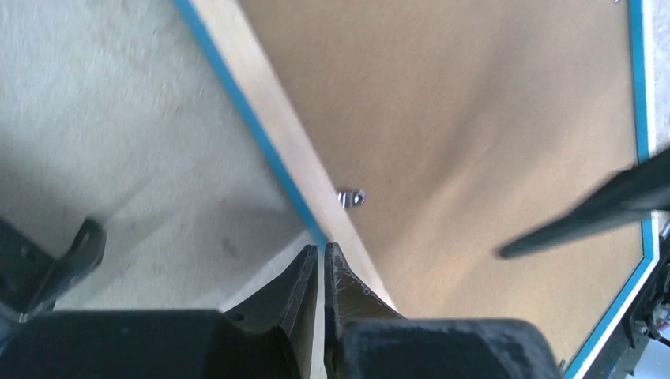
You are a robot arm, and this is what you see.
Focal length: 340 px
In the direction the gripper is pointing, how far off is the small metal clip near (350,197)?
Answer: 0.028 metres
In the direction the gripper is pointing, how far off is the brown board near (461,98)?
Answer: 0.093 metres
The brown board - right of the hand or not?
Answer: yes
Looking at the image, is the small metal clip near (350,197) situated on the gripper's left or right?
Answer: right
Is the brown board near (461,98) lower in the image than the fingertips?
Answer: no
